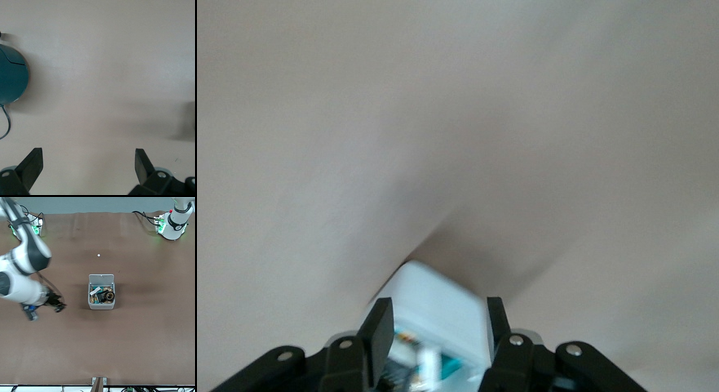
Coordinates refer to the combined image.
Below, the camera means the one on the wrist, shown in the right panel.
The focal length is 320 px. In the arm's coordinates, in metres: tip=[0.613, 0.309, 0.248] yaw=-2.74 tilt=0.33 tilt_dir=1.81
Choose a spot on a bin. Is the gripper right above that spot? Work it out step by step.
Bin: pixel (441, 310)
Spot straight below the gripper: (459, 159)
Offset right in the image ≈ -0.025 m
Offset up in the image ≈ -0.188 m
Image right, in the arm's axes = (cos(yaw), sin(yaw)) = (cos(-2.74), sin(-2.74)) = (-0.920, -0.391)
Image up, in the arm's axes = (-sin(yaw), cos(yaw)) = (0.391, -0.920)
Move = offset right × image right + offset up × image up = -0.025 × (-0.920, -0.391) + (-0.188) × (0.391, -0.920) = (-0.051, 0.183) m
Target = tip + move = (0.613, 0.309) + (-0.051, 0.183) = (0.562, 0.492) m
Distance to move = √((-0.051)² + 0.183²) = 0.190 m
Lined up (within 0.02 m)? 0.190 ≥ 0.02, so no
